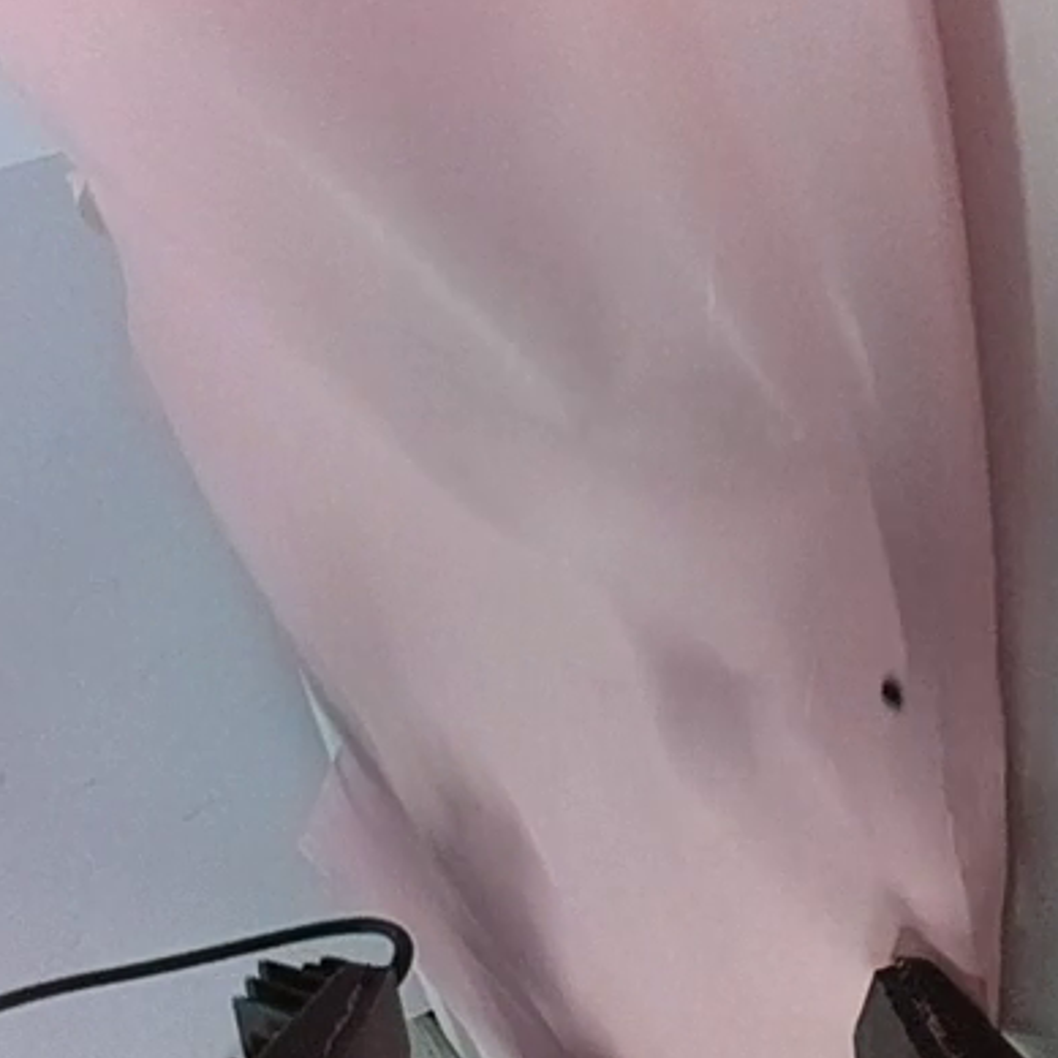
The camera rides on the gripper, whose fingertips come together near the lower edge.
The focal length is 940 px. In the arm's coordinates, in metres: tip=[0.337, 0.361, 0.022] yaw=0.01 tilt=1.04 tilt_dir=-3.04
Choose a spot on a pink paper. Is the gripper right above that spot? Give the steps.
Pink paper: at (531, 205)
Where the gripper would land: (830, 911)
Gap right in the picture ≈ -0.065 m
Gap up in the picture ≈ 0.070 m
Picture right, in the arm's axes = (cos(yaw), sin(yaw)) = (cos(0.01), sin(0.01)) = (1.000, 0.010)
Picture up, in the arm's axes = (-sin(yaw), cos(yaw)) = (-0.010, 1.000)
Move = gap right × picture right + gap up × picture up = -0.065 × (1.000, 0.010) + 0.070 × (-0.010, 1.000) = (-0.066, 0.069) m
Target = tip + move = (0.337, 0.361) + (-0.066, 0.069) = (0.271, 0.430) m
Distance to move = √((-0.066)² + 0.069²) = 0.095 m
Lined up (within 0.02 m)? 0.095 ≥ 0.02, so no
